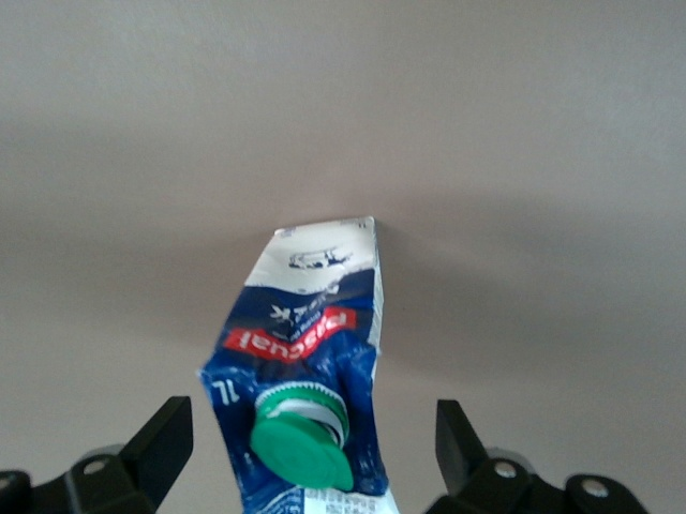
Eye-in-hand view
depth margin point (440,379) over the green cap at (303,439) ... 0.22 m
farther target (point (285,457), point (566,112)) ... point (566,112)
point (150,69) depth value ... 0.28 m
